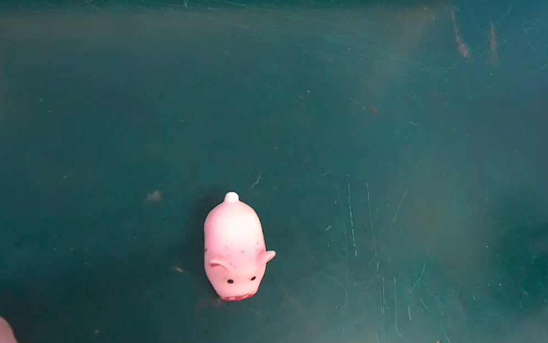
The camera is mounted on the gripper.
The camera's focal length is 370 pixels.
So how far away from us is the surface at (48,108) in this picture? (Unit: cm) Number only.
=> 21.5
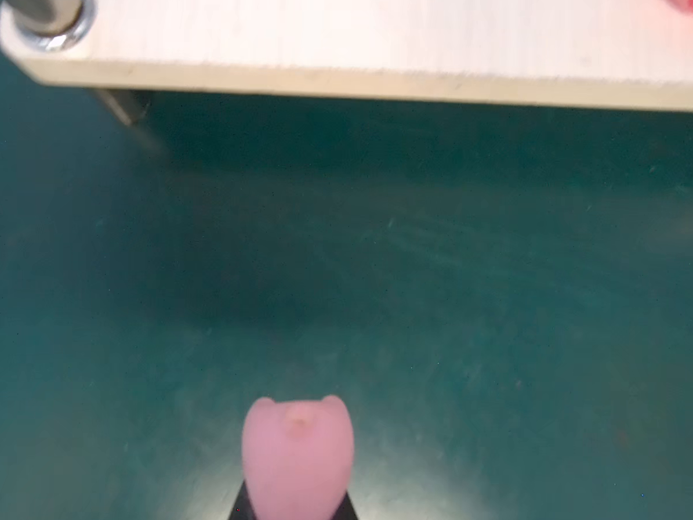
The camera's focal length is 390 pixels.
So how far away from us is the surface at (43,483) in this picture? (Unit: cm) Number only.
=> 17.0
